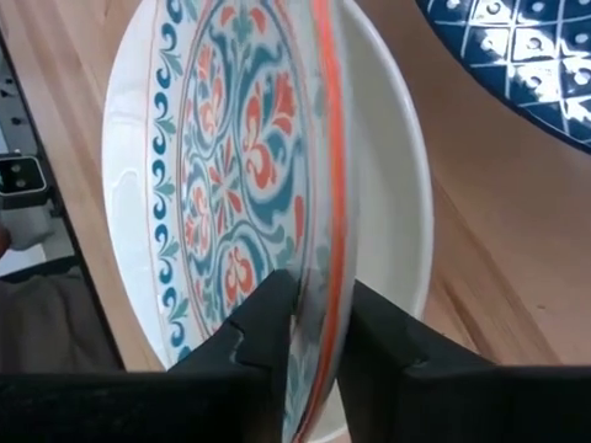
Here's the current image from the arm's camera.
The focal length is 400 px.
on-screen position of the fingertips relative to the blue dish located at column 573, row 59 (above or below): below
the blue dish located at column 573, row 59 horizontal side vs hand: right
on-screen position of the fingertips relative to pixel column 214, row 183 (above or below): below
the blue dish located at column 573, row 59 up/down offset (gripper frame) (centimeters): up 6
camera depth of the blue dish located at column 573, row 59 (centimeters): 10
